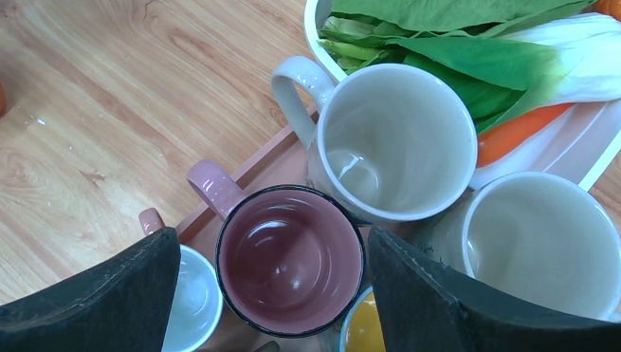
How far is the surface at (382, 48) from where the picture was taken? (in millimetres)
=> 356
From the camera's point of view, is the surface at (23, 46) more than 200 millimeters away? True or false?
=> true
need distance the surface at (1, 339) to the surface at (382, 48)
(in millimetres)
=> 347
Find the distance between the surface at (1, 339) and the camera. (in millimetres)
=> 50
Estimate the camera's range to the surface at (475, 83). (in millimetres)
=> 317
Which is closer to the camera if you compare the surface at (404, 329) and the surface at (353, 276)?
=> surface at (404, 329)
